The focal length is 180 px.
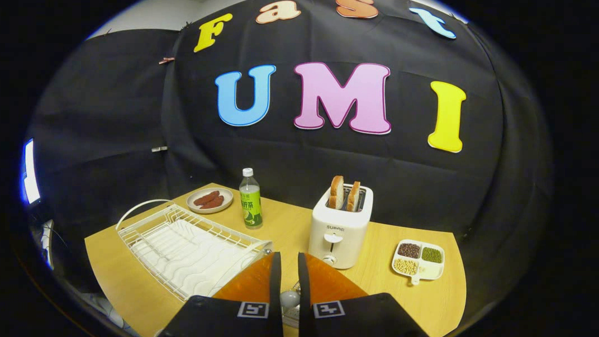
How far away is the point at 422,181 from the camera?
1.905 feet

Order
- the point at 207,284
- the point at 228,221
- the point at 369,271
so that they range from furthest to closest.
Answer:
the point at 228,221, the point at 369,271, the point at 207,284

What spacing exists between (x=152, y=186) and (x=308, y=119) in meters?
0.959

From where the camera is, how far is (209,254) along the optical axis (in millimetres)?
379

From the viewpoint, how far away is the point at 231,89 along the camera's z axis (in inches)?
27.59

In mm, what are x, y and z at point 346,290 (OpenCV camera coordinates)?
(26, 72, 72)

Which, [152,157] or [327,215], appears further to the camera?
[152,157]

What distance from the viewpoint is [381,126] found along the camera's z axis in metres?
0.576

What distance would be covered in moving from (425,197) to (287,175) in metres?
0.573

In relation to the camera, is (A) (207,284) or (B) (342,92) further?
(B) (342,92)

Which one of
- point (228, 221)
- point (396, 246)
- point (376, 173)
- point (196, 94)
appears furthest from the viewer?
point (196, 94)

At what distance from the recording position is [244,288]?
0.236 feet

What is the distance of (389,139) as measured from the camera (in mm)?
584

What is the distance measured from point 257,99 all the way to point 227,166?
386mm

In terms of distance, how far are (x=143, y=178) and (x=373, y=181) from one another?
1159 mm

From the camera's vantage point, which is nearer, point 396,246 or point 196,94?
point 396,246

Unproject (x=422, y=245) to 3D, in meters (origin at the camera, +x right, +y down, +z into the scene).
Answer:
(0.366, 0.250, 0.402)

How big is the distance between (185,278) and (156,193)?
82.9cm

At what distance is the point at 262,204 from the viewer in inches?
27.88

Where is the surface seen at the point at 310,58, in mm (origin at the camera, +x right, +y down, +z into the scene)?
(48, -481, 574)

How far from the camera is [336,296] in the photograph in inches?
2.66

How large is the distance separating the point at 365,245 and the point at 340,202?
0.629ft

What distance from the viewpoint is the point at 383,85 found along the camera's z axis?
0.530m
